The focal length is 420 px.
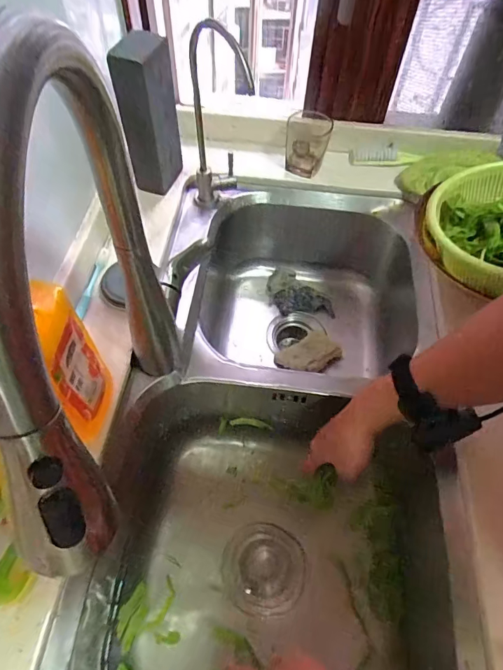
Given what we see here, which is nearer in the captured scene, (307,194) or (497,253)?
(497,253)

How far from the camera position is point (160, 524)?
1.905 ft

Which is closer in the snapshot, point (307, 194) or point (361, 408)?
point (361, 408)

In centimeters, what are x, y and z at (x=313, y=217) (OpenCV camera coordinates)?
(10.6, -20.3, 72.8)

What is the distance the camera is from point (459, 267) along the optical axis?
50.1cm

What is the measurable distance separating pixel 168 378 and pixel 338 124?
486 mm

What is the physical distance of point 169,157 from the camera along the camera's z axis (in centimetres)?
63.4

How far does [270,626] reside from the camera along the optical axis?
53.1cm

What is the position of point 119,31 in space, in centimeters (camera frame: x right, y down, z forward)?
(-20.0, -46.0, 64.1)

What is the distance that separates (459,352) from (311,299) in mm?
395

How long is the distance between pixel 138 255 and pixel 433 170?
1.659 feet

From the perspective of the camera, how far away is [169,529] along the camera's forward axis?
58.0cm

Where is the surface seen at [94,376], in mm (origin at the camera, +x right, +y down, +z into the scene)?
(-163, 43, 440)

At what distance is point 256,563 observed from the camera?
575 millimetres

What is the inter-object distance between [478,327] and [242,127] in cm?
52.0

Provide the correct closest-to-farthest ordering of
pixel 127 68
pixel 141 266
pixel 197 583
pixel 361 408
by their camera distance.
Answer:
1. pixel 141 266
2. pixel 361 408
3. pixel 127 68
4. pixel 197 583

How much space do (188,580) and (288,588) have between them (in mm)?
133

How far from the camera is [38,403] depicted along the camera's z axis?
0.16 meters

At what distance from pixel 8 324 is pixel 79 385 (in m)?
0.28

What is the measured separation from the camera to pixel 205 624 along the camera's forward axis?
0.53m

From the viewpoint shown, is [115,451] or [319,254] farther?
[319,254]

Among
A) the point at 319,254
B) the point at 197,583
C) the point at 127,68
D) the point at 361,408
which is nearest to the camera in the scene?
the point at 361,408

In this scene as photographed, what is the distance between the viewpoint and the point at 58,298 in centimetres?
36.0
